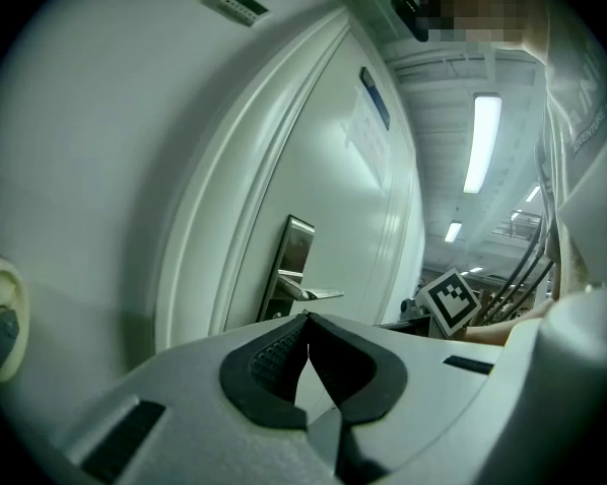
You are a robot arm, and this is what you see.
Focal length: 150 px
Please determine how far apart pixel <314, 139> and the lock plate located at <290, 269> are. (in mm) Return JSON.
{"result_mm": 270}
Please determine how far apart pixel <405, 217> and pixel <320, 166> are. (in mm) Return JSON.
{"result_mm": 887}
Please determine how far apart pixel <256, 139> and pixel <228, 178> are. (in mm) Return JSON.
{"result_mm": 71}
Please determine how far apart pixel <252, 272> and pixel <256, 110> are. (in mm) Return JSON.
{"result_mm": 246}
